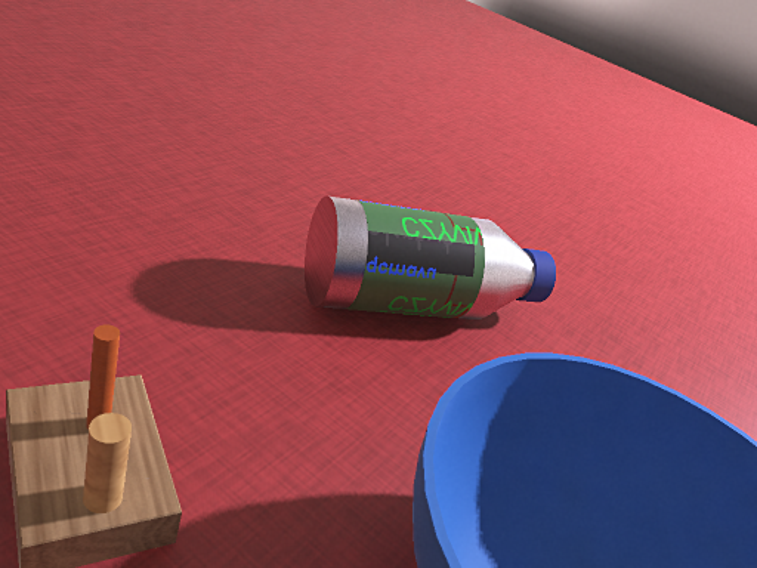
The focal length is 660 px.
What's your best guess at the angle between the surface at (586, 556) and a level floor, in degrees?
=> 11
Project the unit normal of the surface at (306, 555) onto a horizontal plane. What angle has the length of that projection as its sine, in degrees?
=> 0
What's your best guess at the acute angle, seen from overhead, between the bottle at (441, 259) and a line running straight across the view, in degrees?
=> 15
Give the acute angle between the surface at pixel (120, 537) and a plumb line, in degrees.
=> 0
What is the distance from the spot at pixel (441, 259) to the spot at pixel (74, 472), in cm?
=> 18.8
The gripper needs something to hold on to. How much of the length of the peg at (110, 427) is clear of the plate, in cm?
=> 3.1
